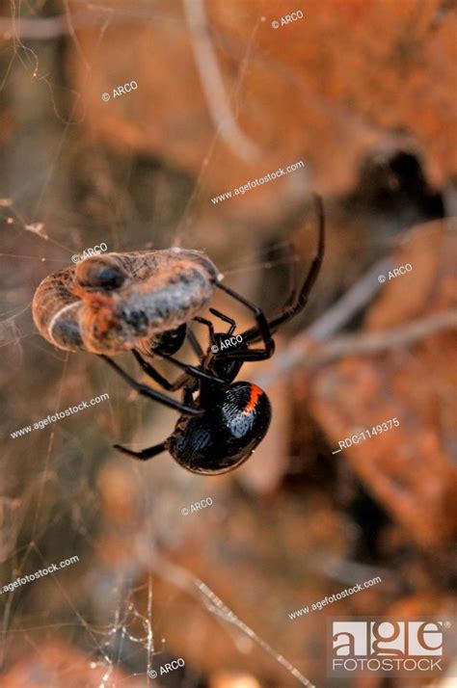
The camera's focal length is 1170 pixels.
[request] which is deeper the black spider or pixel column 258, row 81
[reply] Pixel column 258, row 81
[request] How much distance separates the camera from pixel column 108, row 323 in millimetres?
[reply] 88 mm
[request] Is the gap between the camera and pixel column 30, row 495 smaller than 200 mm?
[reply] Yes
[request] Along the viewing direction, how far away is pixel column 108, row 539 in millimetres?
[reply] 141 mm
